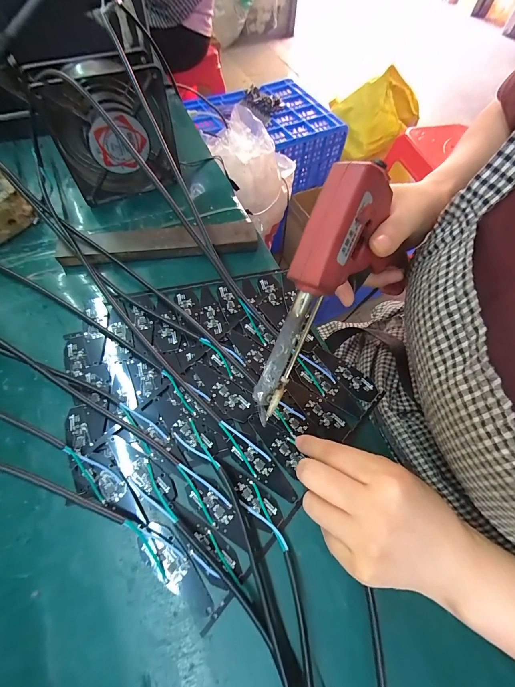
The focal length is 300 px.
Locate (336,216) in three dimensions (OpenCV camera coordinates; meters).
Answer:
(0.048, -0.077, 0.182)

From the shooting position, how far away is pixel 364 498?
173 mm

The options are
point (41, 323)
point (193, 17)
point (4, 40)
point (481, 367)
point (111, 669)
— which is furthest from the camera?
point (193, 17)

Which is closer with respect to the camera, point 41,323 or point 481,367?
point 481,367

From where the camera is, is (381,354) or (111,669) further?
(381,354)

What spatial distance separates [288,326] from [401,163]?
1.19 m

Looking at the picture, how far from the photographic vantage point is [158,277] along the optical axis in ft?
1.04

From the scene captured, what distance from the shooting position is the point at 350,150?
1.26 m

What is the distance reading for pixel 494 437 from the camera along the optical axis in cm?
14.5

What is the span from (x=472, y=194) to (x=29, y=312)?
37.5cm

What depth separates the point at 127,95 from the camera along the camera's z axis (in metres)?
0.32

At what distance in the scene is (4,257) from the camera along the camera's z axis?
316 millimetres

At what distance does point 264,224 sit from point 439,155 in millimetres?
813

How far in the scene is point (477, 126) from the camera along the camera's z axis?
0.30 m

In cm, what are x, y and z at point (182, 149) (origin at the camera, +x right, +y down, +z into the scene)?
(-10.1, -26.0, 40.0)

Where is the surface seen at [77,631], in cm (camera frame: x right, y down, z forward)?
(-11.2, 17.9, 18.7)

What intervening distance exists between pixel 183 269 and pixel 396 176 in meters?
1.11

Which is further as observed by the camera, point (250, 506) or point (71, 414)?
point (71, 414)

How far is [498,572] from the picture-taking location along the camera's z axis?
7.07 inches

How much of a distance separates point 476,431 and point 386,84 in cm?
156.7

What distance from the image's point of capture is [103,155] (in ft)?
1.04

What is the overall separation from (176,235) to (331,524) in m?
0.30

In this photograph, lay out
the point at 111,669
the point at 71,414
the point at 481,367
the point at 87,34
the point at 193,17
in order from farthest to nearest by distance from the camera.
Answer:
the point at 193,17 > the point at 87,34 > the point at 71,414 > the point at 111,669 > the point at 481,367
